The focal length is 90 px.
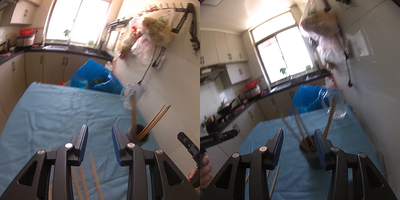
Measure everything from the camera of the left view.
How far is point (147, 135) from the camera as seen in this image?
0.29m

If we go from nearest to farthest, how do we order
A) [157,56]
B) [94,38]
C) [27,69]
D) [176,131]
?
[176,131] < [157,56] < [27,69] < [94,38]

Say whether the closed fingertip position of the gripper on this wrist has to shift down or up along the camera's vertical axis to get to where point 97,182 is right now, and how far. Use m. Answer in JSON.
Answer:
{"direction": "down", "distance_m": 0.206}

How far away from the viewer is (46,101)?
0.40 metres

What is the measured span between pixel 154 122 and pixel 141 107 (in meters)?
0.47

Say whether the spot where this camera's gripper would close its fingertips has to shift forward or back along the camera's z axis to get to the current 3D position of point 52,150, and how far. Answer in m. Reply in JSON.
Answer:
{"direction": "forward", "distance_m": 0.116}

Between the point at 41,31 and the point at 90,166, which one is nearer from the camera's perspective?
the point at 90,166

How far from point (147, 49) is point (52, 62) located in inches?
50.51

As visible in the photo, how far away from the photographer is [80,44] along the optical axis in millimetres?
1628

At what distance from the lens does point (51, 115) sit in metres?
0.35

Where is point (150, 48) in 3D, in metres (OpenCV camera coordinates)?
(0.389, -0.405, 0.582)

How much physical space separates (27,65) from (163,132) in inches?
73.84

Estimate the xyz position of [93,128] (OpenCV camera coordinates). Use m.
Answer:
(-0.027, 0.116, 0.373)

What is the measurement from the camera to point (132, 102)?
27.8 centimetres

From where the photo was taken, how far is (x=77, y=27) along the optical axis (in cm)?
140.2

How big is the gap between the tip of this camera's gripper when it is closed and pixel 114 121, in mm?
326

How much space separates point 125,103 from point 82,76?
1.380 feet

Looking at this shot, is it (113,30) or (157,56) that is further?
(113,30)

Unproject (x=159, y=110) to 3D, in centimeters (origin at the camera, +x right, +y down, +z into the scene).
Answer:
(39.6, 6.5, 53.9)

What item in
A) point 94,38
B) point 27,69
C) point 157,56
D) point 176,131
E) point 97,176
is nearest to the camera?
point 97,176

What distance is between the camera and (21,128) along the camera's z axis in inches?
9.86

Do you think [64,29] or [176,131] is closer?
[176,131]

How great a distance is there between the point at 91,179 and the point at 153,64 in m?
0.76

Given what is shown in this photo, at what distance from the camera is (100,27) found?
4.907 feet

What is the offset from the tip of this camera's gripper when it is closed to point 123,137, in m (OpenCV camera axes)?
(0.024, 0.000, -0.039)

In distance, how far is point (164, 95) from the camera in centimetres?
50.8

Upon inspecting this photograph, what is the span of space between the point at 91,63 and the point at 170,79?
24.57 inches
